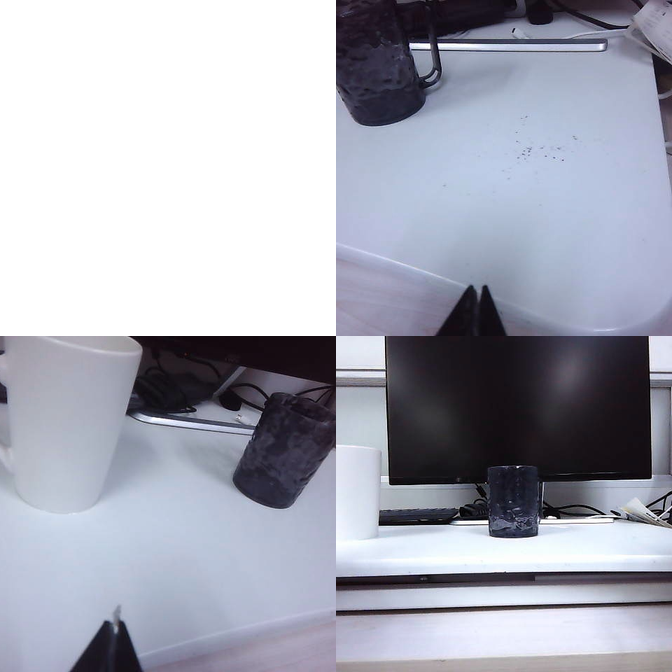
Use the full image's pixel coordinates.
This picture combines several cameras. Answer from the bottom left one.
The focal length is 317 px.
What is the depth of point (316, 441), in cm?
28.9
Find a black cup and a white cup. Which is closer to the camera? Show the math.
Black cup: pixel (284, 452), depth ≈ 30.4 cm
White cup: pixel (67, 421), depth ≈ 19.7 cm
Comparison: 19.7 < 30.4
Closer to the camera: white cup
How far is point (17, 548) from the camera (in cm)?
20.8
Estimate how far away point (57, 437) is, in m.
0.204
